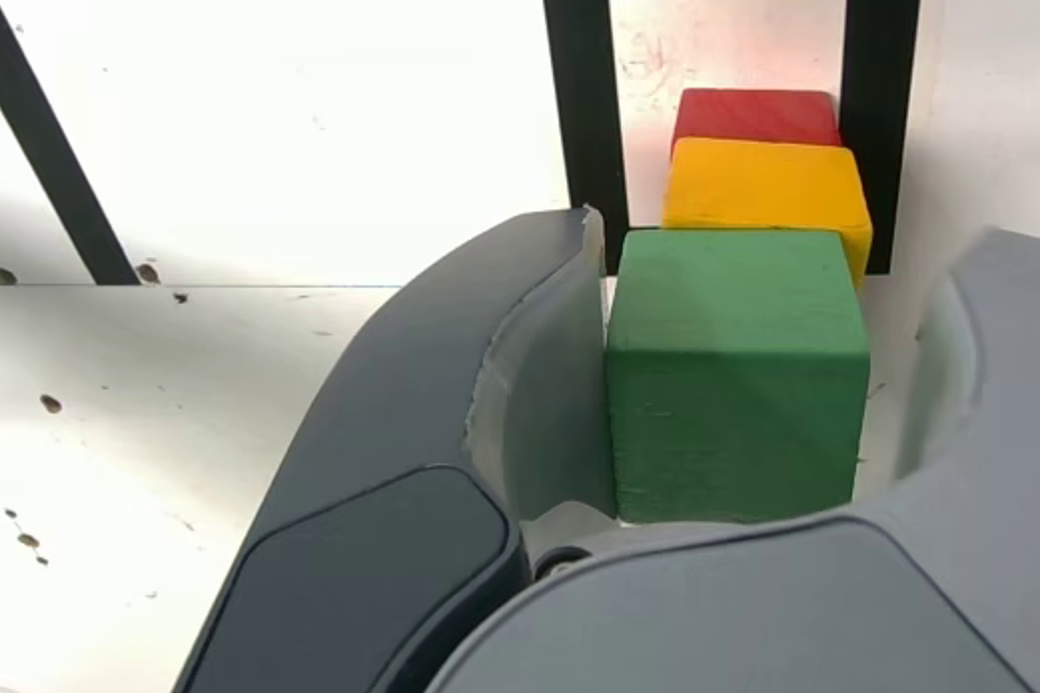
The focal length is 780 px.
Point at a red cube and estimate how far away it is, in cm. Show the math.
Pixel: (711, 112)
Edge pixels: (676, 118), (832, 115)
Size in pixels = sqrt((832 - 676)^2 + (118 - 115)^2) = 156 px
True size: about 4.0 cm
Distance = focal length * true size / size in pixels = 780 * 4.0 / 156 = 20.0 cm
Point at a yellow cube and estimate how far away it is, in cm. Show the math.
Pixel: (725, 182)
Edge pixels: (672, 163), (869, 222)
Size in pixels = sqrt((869 - 672)^2 + (222 - 163)^2) = 206 px
True size: about 4.5 cm
Distance = focal length * true size / size in pixels = 780 * 4.5 / 206 = 17.0 cm
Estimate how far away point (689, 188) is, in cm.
17.0
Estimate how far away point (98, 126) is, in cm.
25.5
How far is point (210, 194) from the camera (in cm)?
26.3
